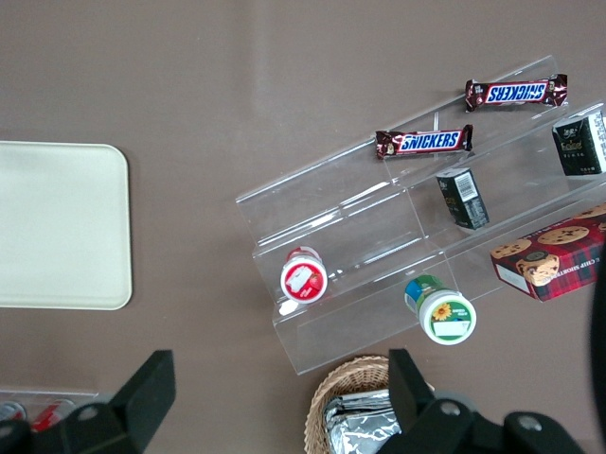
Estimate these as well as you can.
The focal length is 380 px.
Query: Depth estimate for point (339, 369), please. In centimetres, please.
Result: Estimated at 59.5 cm.
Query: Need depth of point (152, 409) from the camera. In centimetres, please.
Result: Depth: 12.3 cm.
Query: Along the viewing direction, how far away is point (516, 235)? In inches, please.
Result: Close to 20.2 in.
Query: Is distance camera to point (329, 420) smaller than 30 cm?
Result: No.
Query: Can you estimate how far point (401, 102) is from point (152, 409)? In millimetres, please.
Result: Just about 533 mm.
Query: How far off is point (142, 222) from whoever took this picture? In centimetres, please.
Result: I'd estimate 58.3 cm.
